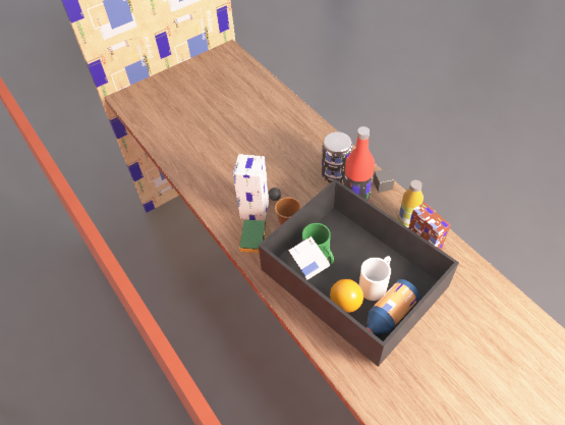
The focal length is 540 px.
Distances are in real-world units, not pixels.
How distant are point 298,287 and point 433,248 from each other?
1.151 feet

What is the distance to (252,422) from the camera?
1.878 metres

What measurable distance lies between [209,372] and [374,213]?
0.957m

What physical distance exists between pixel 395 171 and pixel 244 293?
93.7 cm

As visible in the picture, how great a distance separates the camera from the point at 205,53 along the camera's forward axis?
2060 millimetres

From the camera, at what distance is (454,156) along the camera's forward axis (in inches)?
102.28

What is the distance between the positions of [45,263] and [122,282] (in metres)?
1.621

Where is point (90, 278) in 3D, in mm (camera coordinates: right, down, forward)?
(-807, 278, 2259)

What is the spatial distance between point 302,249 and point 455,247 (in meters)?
0.442

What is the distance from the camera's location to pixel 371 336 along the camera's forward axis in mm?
1211

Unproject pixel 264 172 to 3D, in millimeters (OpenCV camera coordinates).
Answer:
(-50, -108, 1472)

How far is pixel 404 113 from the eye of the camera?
2.791 meters

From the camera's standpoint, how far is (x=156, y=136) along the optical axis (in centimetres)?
179.8

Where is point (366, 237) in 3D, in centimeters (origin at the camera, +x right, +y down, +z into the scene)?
(23.8, 7.2, 151.3)

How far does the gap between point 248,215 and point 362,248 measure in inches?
13.30

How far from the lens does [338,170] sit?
1585mm

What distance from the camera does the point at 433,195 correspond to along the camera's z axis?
8.068ft

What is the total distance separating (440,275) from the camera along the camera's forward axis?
4.587ft
